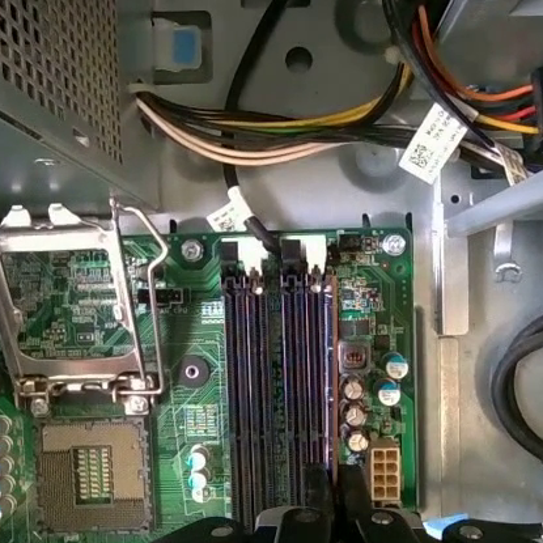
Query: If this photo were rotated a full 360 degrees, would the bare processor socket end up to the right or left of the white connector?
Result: left
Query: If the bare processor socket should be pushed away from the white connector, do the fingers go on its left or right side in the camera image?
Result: right
